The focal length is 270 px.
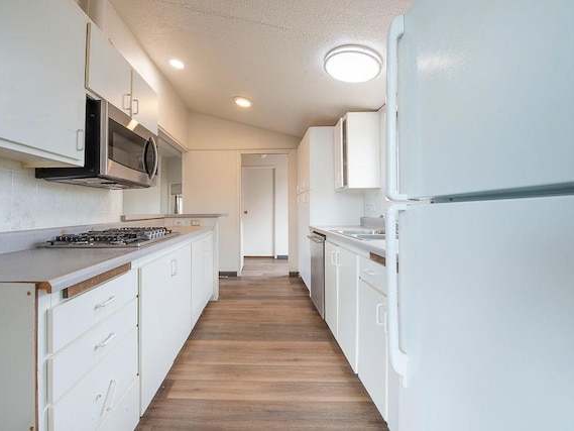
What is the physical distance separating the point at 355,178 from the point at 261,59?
4.59 ft

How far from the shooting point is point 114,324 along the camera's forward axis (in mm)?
1017

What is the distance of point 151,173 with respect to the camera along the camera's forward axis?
192 centimetres

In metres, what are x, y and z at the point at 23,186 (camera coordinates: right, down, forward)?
(-1.27, -0.14, 1.29)

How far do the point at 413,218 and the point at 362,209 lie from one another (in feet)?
8.49

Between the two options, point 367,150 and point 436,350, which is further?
point 367,150

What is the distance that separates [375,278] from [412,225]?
2.19ft

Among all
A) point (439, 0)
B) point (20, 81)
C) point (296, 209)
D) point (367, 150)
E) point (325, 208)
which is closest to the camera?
point (439, 0)

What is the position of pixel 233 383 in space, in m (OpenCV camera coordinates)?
(-0.32, 1.01, 1.62)

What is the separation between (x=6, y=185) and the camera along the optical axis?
1.21 meters

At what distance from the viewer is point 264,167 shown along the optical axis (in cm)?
603

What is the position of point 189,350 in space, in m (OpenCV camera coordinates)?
(-0.73, 1.00, 1.99)

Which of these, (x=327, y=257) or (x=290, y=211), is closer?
(x=327, y=257)

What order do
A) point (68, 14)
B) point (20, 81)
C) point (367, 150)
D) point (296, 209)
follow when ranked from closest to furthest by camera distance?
point (20, 81) < point (68, 14) < point (367, 150) < point (296, 209)

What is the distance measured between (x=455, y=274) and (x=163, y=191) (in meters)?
5.02

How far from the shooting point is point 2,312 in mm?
678

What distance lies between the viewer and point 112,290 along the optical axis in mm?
1002

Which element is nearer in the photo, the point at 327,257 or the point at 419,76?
the point at 419,76

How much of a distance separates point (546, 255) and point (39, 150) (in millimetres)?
1550

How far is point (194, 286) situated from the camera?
7.30 ft

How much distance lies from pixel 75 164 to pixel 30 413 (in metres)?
1.01

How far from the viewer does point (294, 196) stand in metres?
4.41

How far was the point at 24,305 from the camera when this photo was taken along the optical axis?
0.68m
